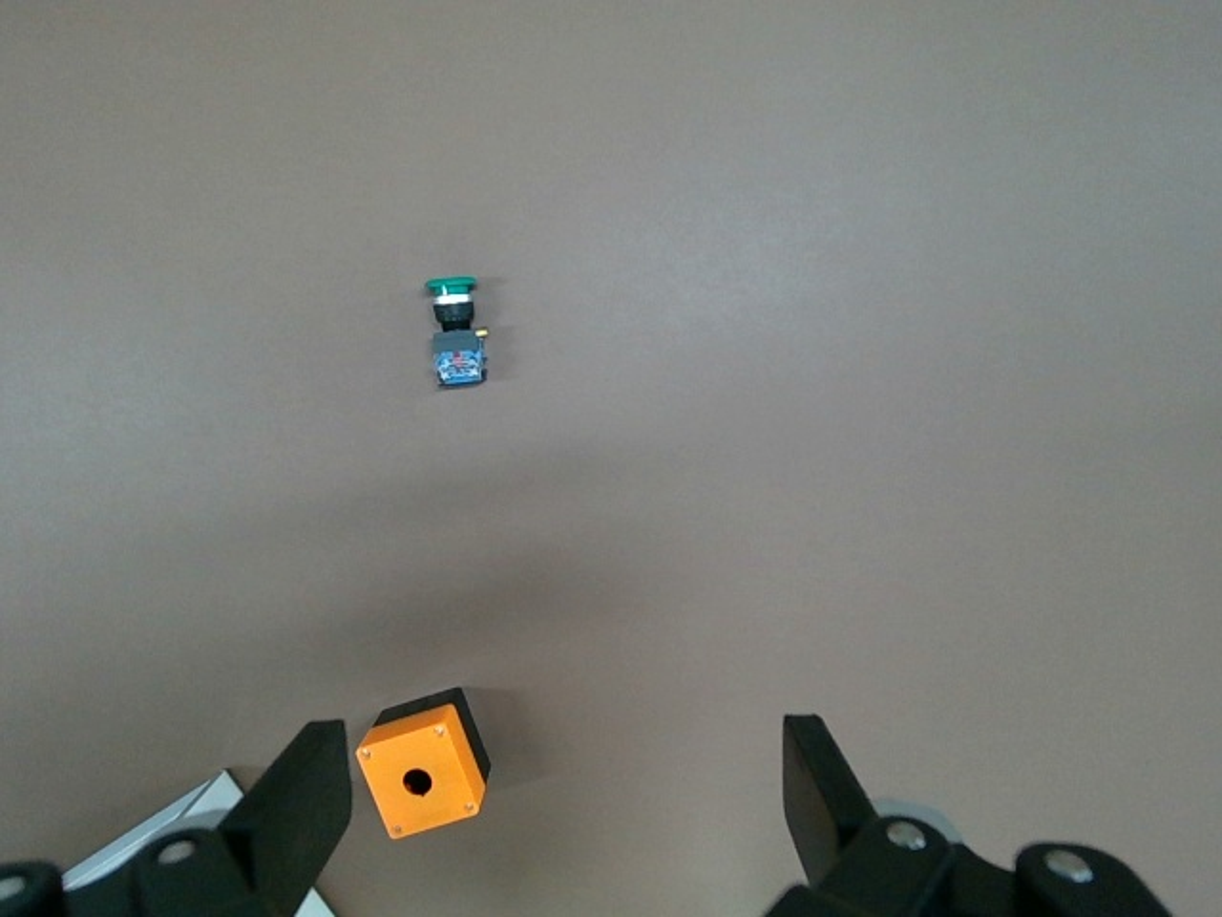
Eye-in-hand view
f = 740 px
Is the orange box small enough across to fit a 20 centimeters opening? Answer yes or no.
yes
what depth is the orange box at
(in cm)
55.6 centimeters
